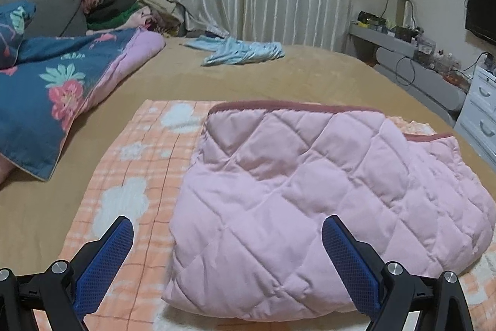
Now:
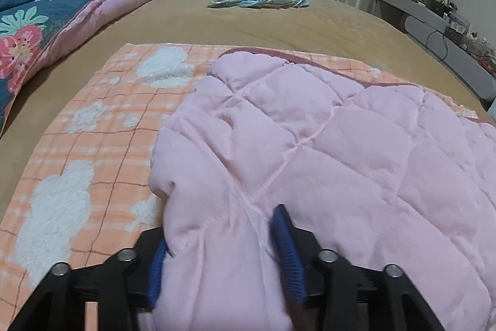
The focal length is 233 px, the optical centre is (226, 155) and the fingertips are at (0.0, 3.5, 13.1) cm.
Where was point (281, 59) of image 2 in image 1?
[261, 109]
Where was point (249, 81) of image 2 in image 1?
[238, 129]
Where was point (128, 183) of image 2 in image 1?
[172, 187]
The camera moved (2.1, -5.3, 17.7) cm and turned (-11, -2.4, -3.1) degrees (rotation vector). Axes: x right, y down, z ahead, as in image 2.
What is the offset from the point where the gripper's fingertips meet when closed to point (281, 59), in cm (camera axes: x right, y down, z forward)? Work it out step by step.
In image 1: (261, 109)
Lens distortion: too large to triangulate
Depth ≈ 21.1 cm
Right of the camera ≈ 5.4 cm
Down from the camera ≈ -9.4 cm
From the fingertips = (right, down, depth) - fingertips = (5.4, -9.4, 21.1) - (0.0, 3.5, 13.1) = (5.4, -12.9, 8.0) cm
Is that point where the fingertips would close? no
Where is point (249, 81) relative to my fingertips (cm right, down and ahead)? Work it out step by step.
In image 1: (238, 129)
Lens distortion: small
Without the rotation = (238, 129) rotated by (11, 2.4, 3.1) degrees = (251, 83)
Shift in x = 251 - 249 = 2 px, too small to triangulate
Depth ≈ 18.8 cm
Right of the camera = (x - centre x) · depth / focal length = (249 - 226) · 18.8 / 233 = 1.9 cm
Down from the camera = (y - centre y) · depth / focal length = (81 - 155) · 18.8 / 233 = -6.0 cm
From the fingertips = (right, down, depth) - fingertips = (1.9, -6.0, 18.8) - (0.0, 3.5, 13.1) = (1.9, -9.5, 5.7) cm
Is that point where the fingertips would close? no
